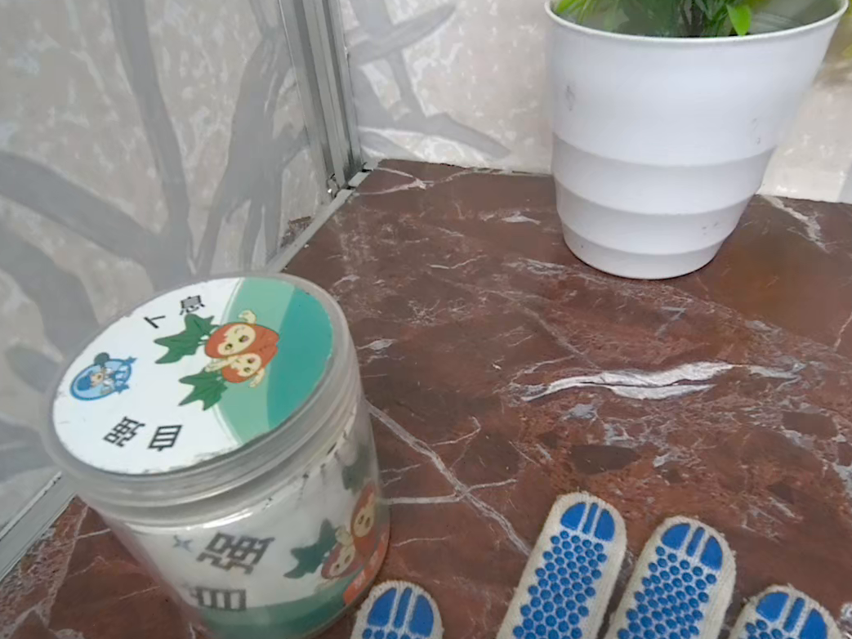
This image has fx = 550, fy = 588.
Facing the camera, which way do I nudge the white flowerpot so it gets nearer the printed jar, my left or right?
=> Right.
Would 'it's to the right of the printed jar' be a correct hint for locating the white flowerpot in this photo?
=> Yes.
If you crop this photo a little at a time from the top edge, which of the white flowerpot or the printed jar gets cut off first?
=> The white flowerpot.
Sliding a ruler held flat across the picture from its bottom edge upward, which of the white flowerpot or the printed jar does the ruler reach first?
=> The printed jar.
